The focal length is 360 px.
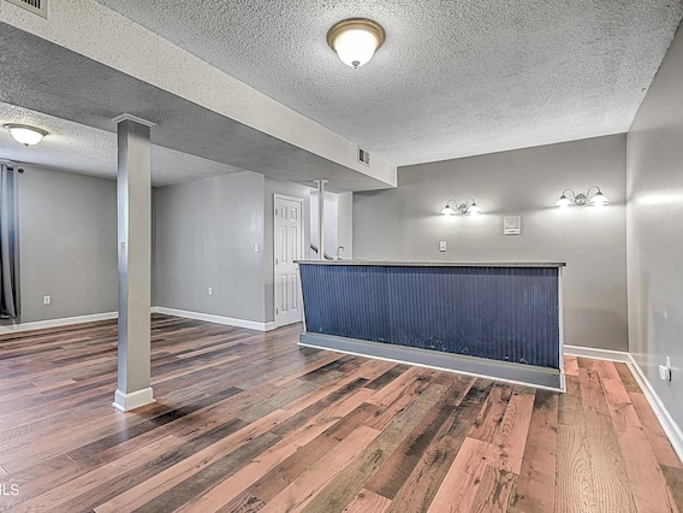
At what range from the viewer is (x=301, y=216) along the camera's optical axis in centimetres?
620

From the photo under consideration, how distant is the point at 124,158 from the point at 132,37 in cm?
92

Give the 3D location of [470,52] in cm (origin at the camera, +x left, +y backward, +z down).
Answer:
(-87, -242, -136)

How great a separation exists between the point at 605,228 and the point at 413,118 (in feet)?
8.35

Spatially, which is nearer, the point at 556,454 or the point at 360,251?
the point at 556,454

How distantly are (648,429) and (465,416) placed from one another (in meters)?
1.14

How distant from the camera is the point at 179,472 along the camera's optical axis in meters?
1.88

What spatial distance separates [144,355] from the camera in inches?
111

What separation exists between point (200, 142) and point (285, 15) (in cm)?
168

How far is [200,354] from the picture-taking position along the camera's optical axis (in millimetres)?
4106

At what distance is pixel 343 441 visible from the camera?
7.20 ft

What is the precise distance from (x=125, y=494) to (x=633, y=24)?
146 inches

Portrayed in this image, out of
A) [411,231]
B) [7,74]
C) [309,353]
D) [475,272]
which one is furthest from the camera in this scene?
[411,231]

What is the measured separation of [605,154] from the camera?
13.3 feet

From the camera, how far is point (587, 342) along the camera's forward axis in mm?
4133

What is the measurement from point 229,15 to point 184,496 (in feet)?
8.26

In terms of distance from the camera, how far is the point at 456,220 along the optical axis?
199 inches

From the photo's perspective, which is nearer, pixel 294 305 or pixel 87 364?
pixel 87 364

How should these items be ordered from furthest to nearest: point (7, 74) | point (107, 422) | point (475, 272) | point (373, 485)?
point (475, 272)
point (107, 422)
point (7, 74)
point (373, 485)

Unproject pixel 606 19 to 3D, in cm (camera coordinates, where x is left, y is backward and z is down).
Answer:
(-153, -209, -137)

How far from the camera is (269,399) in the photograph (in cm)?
283

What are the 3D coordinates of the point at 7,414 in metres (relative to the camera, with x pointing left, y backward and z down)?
(2.36, -2.56, 1.12)

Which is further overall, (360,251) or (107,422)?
(360,251)
